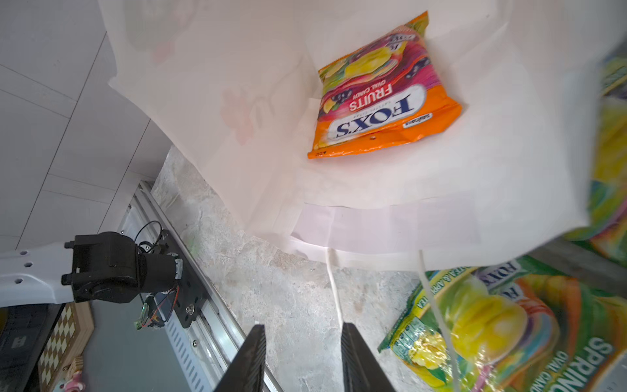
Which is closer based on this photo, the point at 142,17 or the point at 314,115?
the point at 142,17

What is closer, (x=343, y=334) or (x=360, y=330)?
(x=343, y=334)

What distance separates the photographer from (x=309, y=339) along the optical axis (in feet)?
0.867

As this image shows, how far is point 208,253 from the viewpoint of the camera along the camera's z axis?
39.6 centimetres

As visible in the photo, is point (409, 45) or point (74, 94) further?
point (74, 94)

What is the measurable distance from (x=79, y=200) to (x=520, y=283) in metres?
0.797

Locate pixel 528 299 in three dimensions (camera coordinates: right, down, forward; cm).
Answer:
(15.8, 5.7, 15.2)

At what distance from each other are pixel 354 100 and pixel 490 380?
0.251 m

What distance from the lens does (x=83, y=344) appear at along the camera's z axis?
0.564 meters

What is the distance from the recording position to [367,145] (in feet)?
0.664

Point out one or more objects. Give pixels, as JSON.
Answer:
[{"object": "yellowish packet", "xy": [614, 142]}]

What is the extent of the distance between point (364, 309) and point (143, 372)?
0.455 meters

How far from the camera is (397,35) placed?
0.240 metres

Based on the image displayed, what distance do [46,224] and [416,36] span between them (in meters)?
0.798

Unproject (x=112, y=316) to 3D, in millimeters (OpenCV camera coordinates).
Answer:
(-459, 237, 533)

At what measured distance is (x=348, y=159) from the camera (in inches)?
8.21

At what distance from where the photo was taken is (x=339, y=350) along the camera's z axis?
0.244m

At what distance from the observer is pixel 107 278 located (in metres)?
0.300
